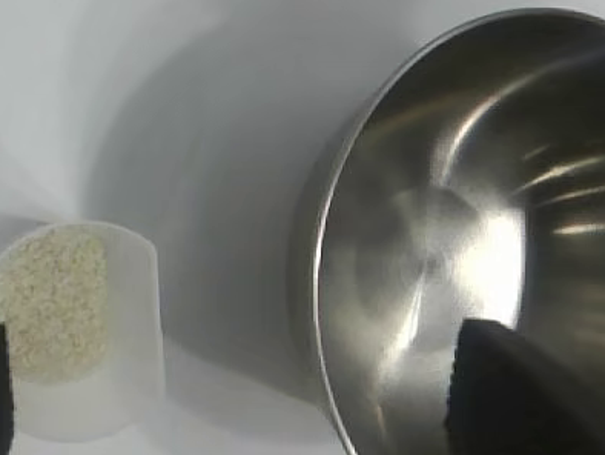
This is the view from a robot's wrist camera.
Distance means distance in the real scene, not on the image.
Operator: Give an estimate of the distance between the spot at pixel [461, 231] and the spot at pixel [327, 452]. Reply in plain English.
Robot: ~13.1 centimetres
Operator: How far does the camera sit from the spot at pixel [499, 191]? Reply in plain English.
Robot: 41.2 centimetres or so.
Operator: How far back from the lens is the spot at pixel [327, 452]? Reply in plain English.
Robot: Close to 40.3 centimetres.
Operator: What's nearer the camera in this picture, the spot at pixel [461, 231] or the spot at pixel [464, 406]? Reply in plain English.
Robot: That would be the spot at pixel [464, 406].
Operator: the depth at the spot at pixel [142, 25]? Reply in plain English.
Robot: The spot at pixel [142, 25] sits about 35.2 centimetres away.
Operator: distance camera the spot at pixel [154, 68]
Reply in plain English.
Robot: The depth is 35.5 centimetres.
Operator: I'd like the distance from the camera to the spot at pixel [601, 349]. Reply in plain English.
Robot: It's 40.4 centimetres away.
